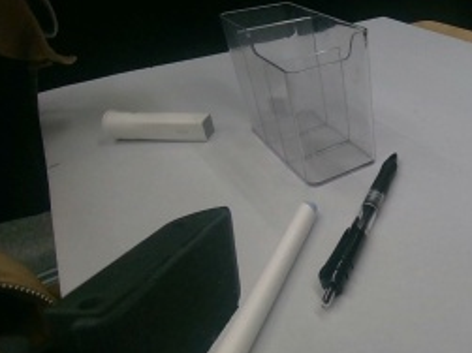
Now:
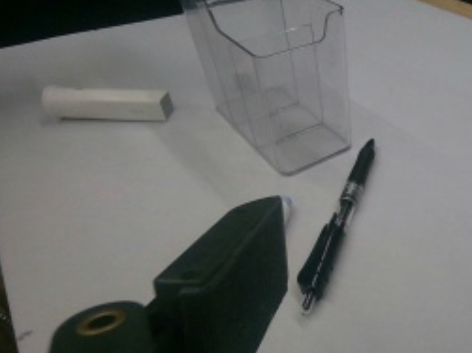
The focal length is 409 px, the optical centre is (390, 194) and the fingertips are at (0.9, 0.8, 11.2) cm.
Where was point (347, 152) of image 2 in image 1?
[372, 165]
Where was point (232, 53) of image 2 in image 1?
[268, 76]
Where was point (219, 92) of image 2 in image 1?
[255, 116]
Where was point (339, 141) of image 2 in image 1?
[364, 156]
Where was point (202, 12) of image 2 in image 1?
[242, 38]
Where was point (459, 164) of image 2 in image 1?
out of view
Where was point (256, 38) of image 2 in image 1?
[289, 59]
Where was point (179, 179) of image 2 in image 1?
[216, 189]
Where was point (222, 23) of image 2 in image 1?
[259, 47]
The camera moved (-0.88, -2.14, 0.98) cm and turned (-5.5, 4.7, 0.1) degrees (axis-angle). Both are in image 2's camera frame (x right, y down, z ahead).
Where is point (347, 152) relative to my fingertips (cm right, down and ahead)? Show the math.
Same point in image 1: (372, 165)
Lens distortion: small
Without the rotation = (372, 165) rotated by (5.5, -4.7, -0.1) degrees = (338, 125)
Disparity in y = 125 - 152 = -27 px
Pixels from centre = 125 - 194 = -69 px
Depth = (focal length * move down - pixels from centre * move ahead) / disparity = (409 * (-2.14) - (-69) * 0.98) / (-27) = (-875.26 - (-67.62)) / (-27) = -807.64 / (-27) = 29.9 cm
Right of the camera = (x - centre x) * depth / focal length = (347 - 390) * 29.9 / 409 = -3.1 cm
Down from the camera = (y - centre y) * depth / focal length = (152 - 194) * 29.9 / 409 = -3.1 cm
From the fingertips = (right, down, depth) - fingertips = (-3.1, -3.1, 29.9) - (0.9, 0.8, 11.2) = (-4.0, -3.9, 18.7) cm
Between the fingers? no
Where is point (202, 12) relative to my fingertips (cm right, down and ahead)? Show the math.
Same point in image 1: (242, 38)
Lens distortion: small
Without the rotation = (242, 38) rotated by (5.5, -4.7, -0.1) degrees = (195, -15)
Disparity in y = -15 - 12 = -27 px
Pixels from centre = -15 - 194 = -209 px
Depth = (focal length * move down - pixels from centre * move ahead) / disparity = (409 * (-2.14) - (-209) * 0.98) / (-27) = (-875.26 - (-204.82)) / (-27) = -670.44 / (-27) = 24.8 cm
Right of the camera ≈ -11.5 cm
Down from the camera ≈ -11.2 cm
From the fingertips = (right, down, depth) - fingertips = (-11.5, -11.2, 24.8) - (0.9, 0.8, 11.2) = (-12.4, -12.0, 13.6) cm
Between the fingers? no
